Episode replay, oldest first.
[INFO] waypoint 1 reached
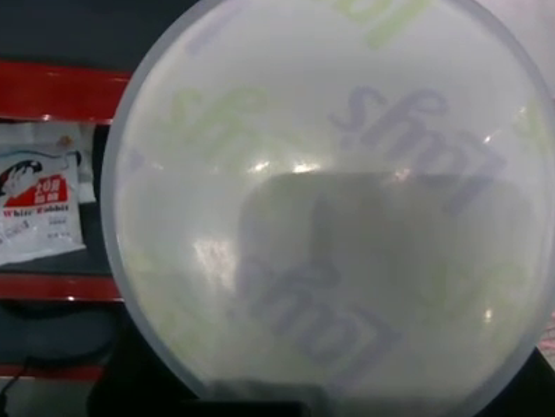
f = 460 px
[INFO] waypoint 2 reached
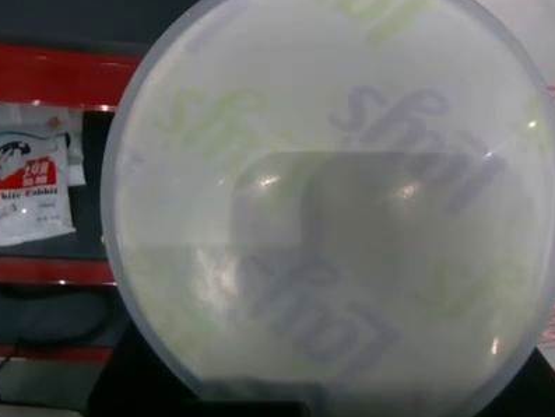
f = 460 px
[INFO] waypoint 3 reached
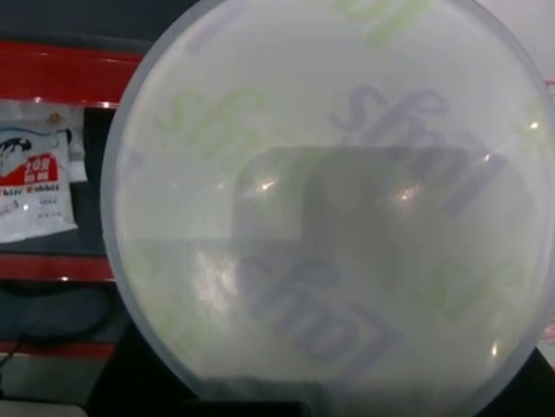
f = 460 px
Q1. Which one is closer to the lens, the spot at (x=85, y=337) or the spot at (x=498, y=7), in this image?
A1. spot at (x=85, y=337)

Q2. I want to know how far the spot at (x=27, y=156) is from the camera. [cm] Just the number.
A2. 66.0

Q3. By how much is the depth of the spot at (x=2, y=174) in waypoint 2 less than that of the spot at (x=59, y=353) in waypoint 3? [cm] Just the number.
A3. 36.6

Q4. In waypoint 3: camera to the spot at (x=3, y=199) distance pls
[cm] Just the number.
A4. 64.3

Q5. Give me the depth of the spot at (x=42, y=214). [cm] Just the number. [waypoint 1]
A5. 66.5

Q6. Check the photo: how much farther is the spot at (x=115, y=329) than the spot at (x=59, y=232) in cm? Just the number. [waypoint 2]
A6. 36.4

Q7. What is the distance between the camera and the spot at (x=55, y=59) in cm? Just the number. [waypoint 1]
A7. 30.9

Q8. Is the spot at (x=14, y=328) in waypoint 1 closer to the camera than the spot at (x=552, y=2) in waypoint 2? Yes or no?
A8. yes

